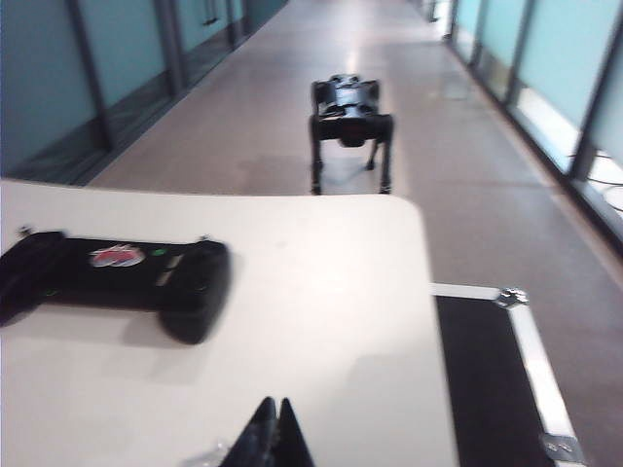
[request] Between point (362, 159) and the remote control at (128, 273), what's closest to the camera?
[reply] The remote control at (128, 273) is the nearer one.
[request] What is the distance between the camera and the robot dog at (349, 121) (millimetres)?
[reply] Roughly 1558 millimetres from the viewpoint.
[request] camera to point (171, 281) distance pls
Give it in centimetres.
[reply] Maybe 38.3 centimetres.
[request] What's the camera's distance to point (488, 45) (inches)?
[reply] Point (488, 45) sits about 124.9 inches away.
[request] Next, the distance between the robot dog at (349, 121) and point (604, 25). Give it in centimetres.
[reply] Somewhere around 108.8 centimetres.
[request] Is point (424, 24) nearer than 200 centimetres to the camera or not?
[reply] No.
